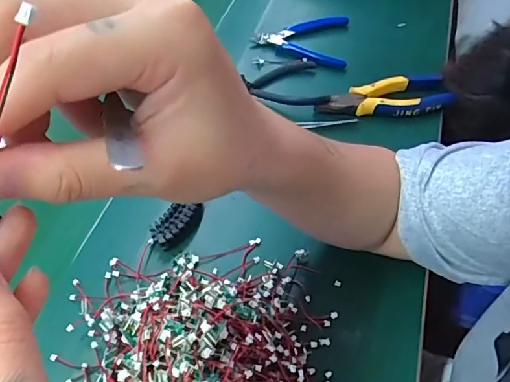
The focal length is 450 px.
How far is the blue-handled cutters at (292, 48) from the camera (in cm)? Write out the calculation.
Edge pixels: (252, 41), (348, 19)
Physical size ≈ 12.9 cm
Apparent size = √((348 − 252)² + (41 − 19)²) = 98 px
Depth = focal length × physical size / apparent size = 450 × 12.9 / 98 = 59.2 cm
